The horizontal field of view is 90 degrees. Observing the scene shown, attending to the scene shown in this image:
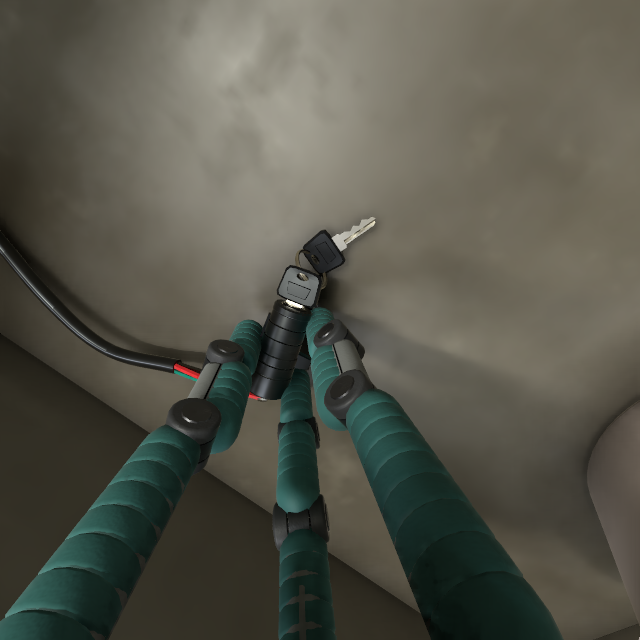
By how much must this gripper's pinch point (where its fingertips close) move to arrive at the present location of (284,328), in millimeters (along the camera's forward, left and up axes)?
(-13, 1, 14)

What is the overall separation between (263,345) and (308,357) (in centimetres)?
2.5

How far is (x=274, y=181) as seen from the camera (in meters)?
0.164

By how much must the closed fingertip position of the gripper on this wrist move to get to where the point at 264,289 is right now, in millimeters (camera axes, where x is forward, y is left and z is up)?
(21, 16, 36)

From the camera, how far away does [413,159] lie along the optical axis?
0.502 feet

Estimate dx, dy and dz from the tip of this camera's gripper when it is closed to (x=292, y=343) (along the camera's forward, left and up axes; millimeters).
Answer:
(-10, -3, 7)

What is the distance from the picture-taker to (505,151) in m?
0.147

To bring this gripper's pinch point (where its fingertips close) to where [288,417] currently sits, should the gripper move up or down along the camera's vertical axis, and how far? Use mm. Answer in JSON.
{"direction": "down", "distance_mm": 27}

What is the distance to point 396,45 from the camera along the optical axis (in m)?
0.138

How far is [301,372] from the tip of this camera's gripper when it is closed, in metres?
0.018

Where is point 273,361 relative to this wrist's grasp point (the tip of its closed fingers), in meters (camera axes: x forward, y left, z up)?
(-0.010, 0.006, -0.002)

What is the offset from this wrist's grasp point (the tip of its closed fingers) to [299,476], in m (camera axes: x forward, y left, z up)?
(-0.051, -0.009, -0.038)

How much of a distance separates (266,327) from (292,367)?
24 mm

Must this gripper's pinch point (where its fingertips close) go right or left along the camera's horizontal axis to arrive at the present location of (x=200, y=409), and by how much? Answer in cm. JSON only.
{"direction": "left", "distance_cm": 1.9}

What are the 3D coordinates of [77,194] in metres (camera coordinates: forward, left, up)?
(0.179, 0.135, 0.070)

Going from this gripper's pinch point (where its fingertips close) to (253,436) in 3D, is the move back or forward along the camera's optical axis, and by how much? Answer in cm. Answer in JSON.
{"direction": "forward", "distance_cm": 6.4}

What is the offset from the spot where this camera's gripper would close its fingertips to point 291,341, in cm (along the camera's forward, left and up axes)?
(-1.0, -0.3, 0.8)

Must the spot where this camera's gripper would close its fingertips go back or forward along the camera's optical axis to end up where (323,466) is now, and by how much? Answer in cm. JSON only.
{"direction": "forward", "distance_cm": 6.6}

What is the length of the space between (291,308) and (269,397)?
0.151ft

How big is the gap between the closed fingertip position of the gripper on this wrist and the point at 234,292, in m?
0.054
